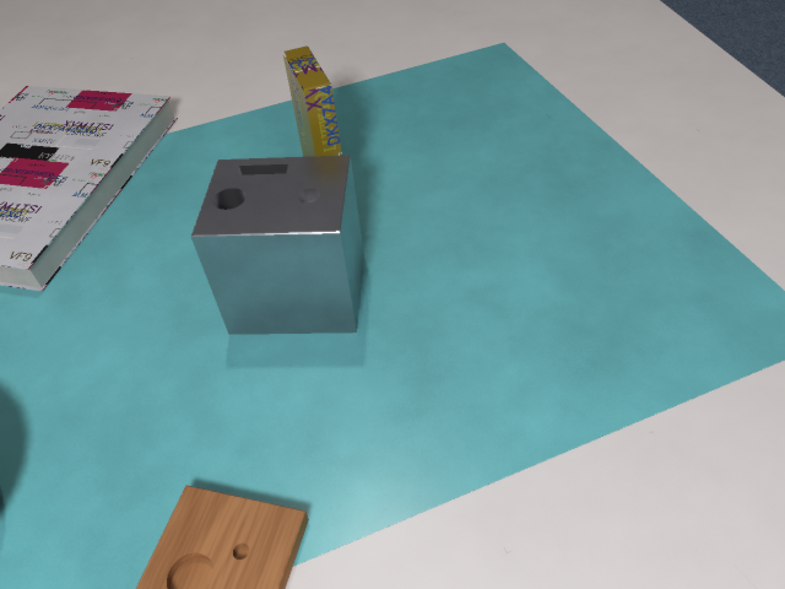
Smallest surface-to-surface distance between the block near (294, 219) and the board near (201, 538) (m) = 0.097m
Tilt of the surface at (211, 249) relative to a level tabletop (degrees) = 90 degrees
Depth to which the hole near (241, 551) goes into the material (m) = 0.004m
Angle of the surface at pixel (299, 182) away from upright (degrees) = 90 degrees
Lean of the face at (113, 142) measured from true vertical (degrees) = 90 degrees
